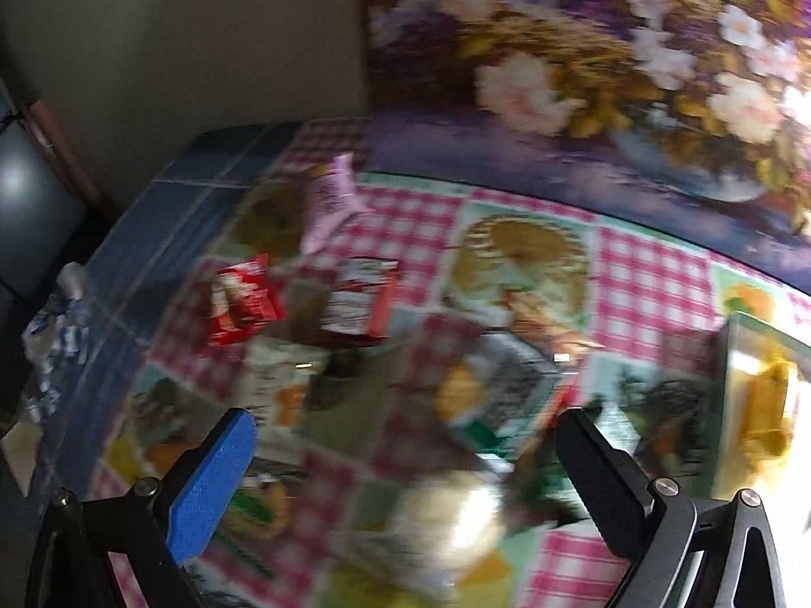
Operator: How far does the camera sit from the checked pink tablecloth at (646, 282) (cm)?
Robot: 24.1 centimeters
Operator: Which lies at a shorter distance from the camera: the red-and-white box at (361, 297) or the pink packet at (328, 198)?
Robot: the red-and-white box
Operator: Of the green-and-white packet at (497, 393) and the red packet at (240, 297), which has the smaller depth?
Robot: the green-and-white packet
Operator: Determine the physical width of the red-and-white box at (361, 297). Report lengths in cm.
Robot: 4.5 centimeters
